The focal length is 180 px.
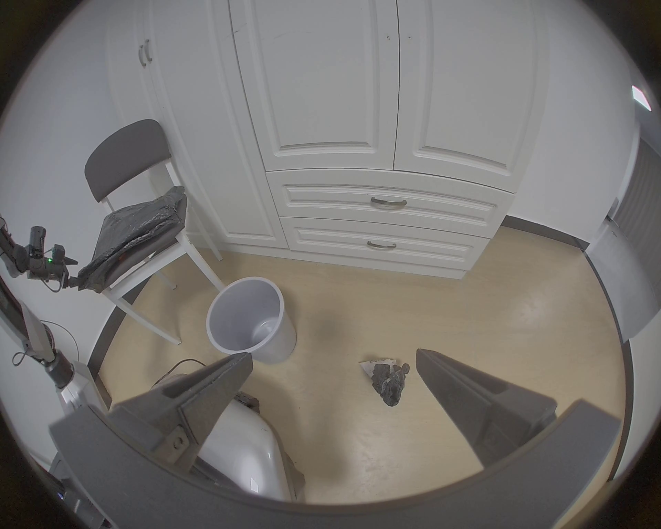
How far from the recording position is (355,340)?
593 mm

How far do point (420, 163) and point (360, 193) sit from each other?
0.197 meters

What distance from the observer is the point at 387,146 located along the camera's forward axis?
0.398 meters

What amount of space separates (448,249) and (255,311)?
0.746 m

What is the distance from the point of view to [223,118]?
0.394 m

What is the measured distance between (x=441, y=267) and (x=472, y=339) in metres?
0.314

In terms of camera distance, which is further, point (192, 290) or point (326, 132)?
point (192, 290)

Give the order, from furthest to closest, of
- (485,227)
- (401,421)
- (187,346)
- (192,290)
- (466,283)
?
1. (192,290)
2. (466,283)
3. (187,346)
4. (485,227)
5. (401,421)

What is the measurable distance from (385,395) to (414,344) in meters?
0.271

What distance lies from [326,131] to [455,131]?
333 millimetres

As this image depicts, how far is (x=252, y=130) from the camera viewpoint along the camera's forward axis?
1.388ft

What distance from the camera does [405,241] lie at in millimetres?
619

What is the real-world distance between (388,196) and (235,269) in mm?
800

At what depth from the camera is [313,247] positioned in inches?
30.02

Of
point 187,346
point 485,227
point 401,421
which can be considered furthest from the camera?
point 187,346

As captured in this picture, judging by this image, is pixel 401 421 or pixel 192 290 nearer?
pixel 401 421

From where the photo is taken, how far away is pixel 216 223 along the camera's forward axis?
78.0 cm

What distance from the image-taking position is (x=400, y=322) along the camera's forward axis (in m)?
0.618

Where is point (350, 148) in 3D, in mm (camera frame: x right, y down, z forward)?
(55, -315, 425)

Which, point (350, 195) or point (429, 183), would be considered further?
point (350, 195)

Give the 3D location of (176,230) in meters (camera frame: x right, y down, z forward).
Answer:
(-0.425, -0.095, 0.387)

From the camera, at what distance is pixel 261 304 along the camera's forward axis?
583 mm

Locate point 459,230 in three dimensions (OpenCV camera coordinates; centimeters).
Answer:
(44.1, -11.9, 51.8)
